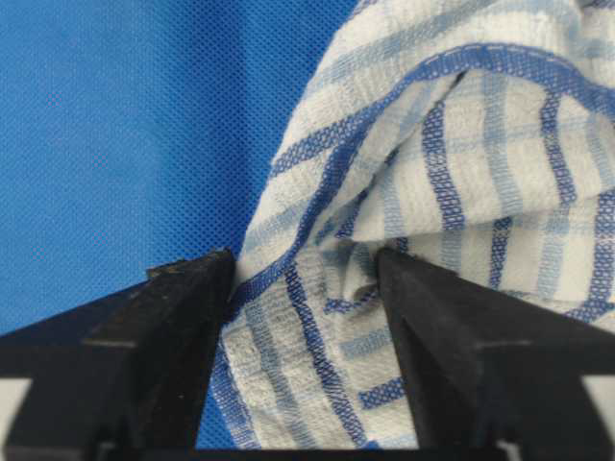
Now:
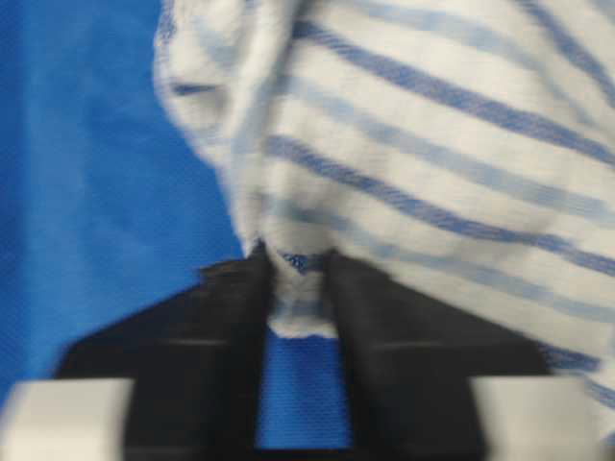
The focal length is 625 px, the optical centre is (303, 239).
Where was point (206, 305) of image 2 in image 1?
on the gripper
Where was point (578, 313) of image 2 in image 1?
out of view
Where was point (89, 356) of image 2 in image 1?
on the gripper
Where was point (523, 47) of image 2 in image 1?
out of view
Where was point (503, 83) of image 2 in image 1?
out of view
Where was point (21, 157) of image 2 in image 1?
[252, 104]
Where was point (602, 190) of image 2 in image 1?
out of view
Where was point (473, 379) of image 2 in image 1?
on the gripper
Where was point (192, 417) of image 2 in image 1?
on the gripper
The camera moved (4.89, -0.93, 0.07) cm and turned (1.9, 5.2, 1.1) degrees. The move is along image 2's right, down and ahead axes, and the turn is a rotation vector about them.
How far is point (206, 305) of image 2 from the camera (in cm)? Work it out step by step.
Match in image 1: it moves with the camera, so can't triangulate
Estimated depth ≈ 10.4 cm
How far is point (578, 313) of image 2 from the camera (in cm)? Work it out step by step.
Match in image 1: out of view, so can't triangulate
Estimated depth ≈ 15.8 cm
